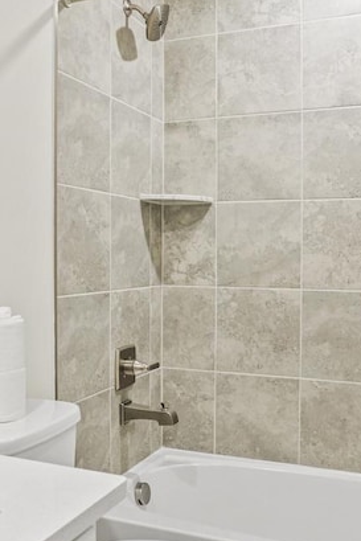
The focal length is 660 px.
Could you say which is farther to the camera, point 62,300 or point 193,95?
point 193,95

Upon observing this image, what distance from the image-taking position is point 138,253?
8.33 feet

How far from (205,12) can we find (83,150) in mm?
926

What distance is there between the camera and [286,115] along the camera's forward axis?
2559 millimetres

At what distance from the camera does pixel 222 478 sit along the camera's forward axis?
2538 millimetres

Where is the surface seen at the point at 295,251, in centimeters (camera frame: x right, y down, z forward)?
(43, -7, 255)

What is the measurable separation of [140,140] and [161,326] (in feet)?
2.49

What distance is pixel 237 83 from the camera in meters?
2.63

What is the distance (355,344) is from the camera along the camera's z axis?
248 cm

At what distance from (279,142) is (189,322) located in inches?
31.3

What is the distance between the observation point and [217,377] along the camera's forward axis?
8.80 ft

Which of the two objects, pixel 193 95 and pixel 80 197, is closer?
pixel 80 197

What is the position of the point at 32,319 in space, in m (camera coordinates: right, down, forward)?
(-0.43, 0.14, 1.88)

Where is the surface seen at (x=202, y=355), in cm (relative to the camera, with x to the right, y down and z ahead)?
(9, 34, 270)

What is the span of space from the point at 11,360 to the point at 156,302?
123 cm

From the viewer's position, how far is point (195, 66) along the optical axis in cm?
269

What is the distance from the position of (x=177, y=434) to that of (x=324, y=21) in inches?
67.3

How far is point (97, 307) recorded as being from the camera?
88.2 inches

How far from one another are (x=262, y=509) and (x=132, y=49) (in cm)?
179

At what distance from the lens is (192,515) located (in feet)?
8.24
